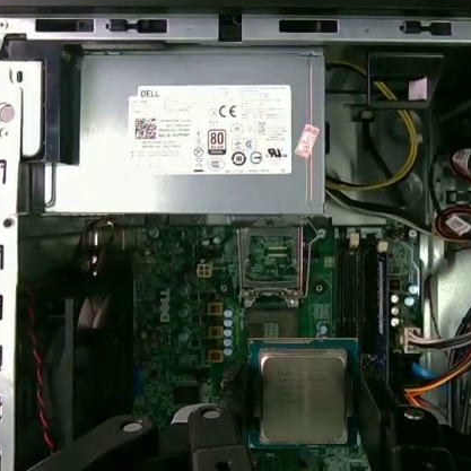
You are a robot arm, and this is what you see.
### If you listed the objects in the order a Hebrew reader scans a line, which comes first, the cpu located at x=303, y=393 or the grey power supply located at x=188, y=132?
The cpu.

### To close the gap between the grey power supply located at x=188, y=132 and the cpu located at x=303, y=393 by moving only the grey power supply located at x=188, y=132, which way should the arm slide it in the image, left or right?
Right.

